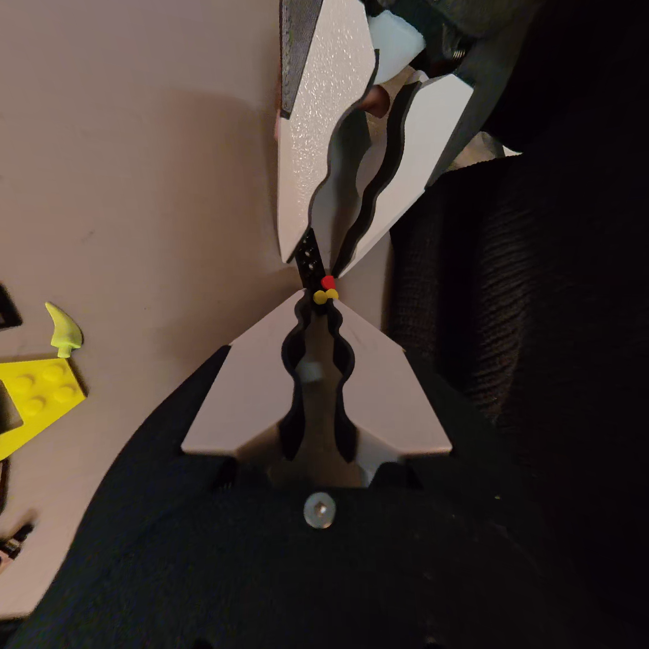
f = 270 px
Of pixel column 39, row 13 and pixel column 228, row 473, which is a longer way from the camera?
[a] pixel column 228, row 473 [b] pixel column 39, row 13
b

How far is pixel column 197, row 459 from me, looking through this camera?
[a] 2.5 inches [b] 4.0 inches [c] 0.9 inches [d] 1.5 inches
a

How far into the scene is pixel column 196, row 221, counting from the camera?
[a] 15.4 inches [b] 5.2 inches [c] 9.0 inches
b

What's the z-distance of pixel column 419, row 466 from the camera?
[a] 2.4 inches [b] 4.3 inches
a

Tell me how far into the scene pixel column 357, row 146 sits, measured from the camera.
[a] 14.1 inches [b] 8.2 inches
b

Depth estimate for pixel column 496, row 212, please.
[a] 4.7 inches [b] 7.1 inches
b

